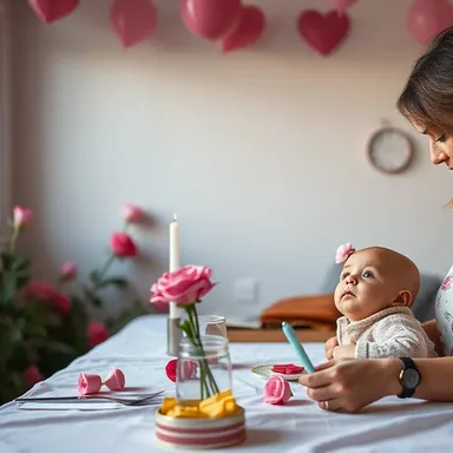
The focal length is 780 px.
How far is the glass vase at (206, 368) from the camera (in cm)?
106.1
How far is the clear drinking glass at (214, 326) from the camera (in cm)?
146.7
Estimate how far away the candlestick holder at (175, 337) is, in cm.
144.2
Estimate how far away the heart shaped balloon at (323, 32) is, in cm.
347.9
